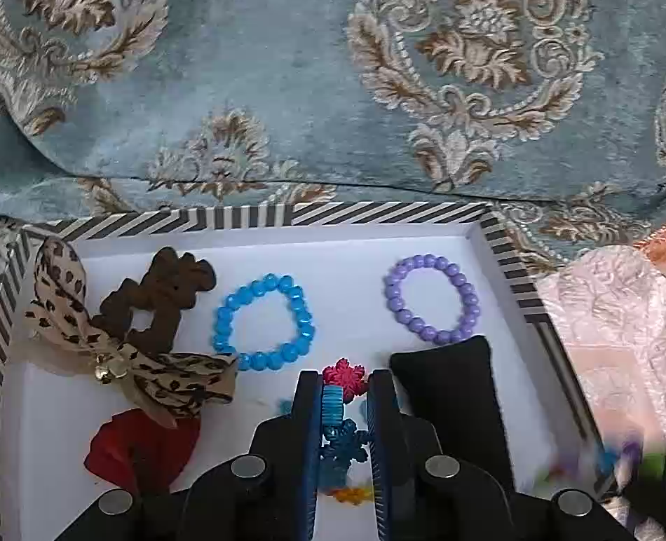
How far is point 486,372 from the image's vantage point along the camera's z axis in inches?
8.82

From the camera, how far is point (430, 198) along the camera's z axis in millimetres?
300

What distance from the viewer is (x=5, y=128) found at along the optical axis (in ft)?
0.792

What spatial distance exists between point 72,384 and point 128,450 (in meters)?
0.063

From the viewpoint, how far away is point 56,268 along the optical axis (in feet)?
0.654

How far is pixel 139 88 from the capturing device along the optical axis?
268 mm

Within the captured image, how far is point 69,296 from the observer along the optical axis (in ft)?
0.650

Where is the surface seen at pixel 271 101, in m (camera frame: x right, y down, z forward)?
(-0.043, -0.118, 0.283)

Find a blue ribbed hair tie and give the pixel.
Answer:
[332, 407]

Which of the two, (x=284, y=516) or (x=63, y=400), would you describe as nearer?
(x=284, y=516)

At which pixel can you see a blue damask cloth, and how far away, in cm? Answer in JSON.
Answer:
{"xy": [277, 13], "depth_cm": 25.5}

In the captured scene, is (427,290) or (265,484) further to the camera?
(427,290)

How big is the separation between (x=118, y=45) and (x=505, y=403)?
14.12 inches

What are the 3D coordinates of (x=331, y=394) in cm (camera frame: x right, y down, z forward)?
(-0.1, 3.4, 11.5)

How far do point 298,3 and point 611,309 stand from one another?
34.3 cm

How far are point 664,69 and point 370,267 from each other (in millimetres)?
326

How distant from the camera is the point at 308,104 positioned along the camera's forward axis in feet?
0.939

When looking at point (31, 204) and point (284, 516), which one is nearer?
point (284, 516)

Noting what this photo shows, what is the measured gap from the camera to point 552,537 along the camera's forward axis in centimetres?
6.0
